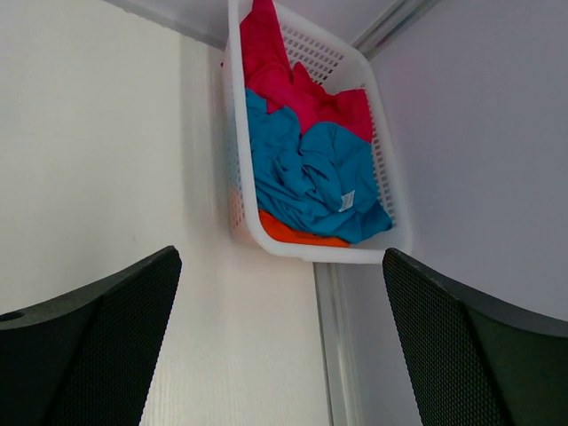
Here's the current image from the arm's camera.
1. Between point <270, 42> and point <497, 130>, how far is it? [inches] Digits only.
12.6
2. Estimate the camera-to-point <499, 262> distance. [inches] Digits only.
15.3
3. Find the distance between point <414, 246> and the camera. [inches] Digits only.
18.7
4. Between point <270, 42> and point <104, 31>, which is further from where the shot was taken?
point <270, 42>
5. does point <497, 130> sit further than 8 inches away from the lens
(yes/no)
yes
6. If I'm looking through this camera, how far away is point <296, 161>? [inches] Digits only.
16.9
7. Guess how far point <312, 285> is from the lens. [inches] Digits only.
18.6
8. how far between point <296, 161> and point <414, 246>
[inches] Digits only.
8.0
